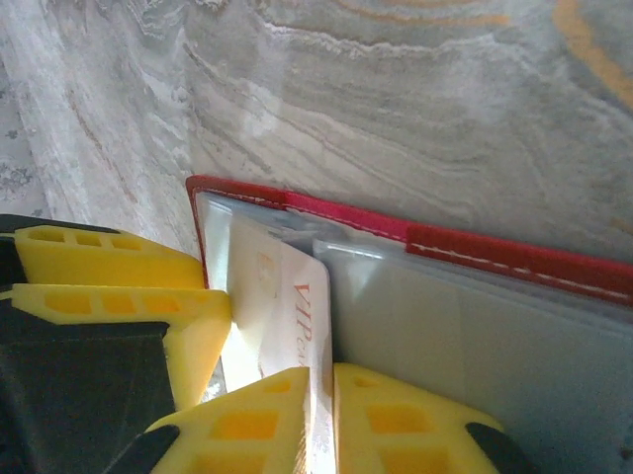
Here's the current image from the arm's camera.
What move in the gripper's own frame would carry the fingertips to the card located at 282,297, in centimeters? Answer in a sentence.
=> For the jaws to reach the card located at 282,297, they need to travel 1.0 centimetres left, 1.5 centimetres up and 1.5 centimetres forward.
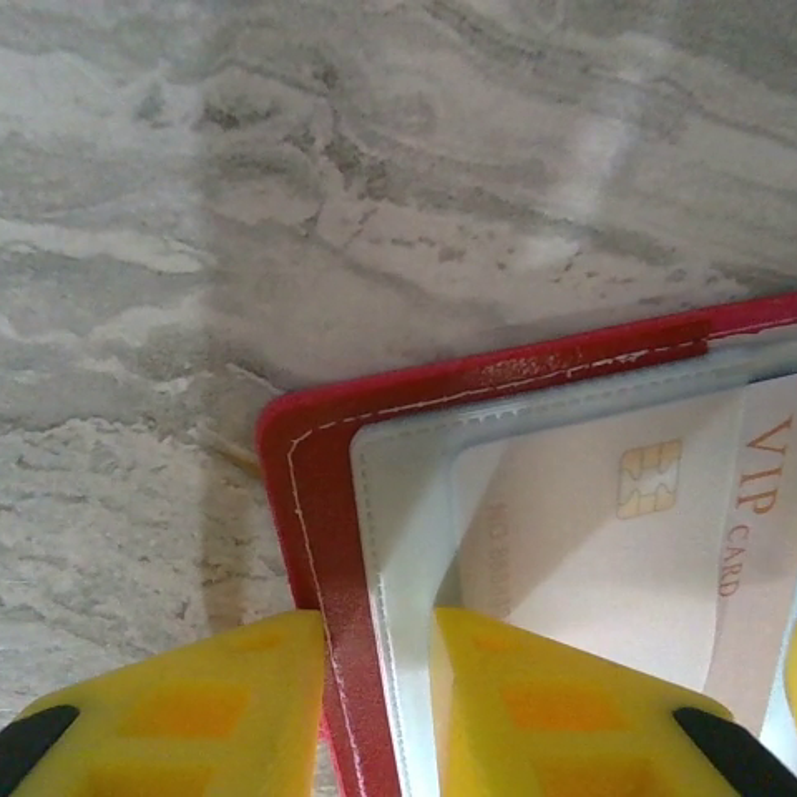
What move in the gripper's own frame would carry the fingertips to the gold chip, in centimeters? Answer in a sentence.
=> For the jaws to reach the gold chip, they need to travel 3.8 centimetres right, 2.3 centimetres up and 0.7 centimetres forward.
